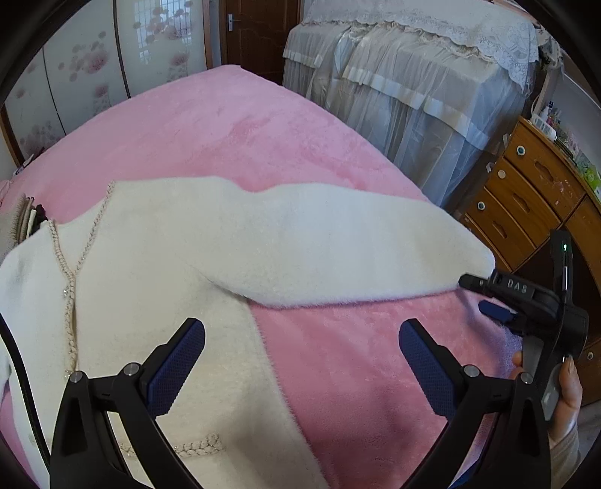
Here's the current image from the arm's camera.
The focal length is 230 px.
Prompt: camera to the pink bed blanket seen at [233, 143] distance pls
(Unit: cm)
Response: About 40.3 centimeters.

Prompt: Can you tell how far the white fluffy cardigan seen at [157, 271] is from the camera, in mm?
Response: About 236 millimeters.

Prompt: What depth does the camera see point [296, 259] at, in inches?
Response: About 10.2 inches.

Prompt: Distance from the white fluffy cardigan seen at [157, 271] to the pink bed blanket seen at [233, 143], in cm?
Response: About 29.3 centimeters.

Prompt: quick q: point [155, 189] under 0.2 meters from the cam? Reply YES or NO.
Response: NO.

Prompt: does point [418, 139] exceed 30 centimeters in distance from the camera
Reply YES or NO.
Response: YES.

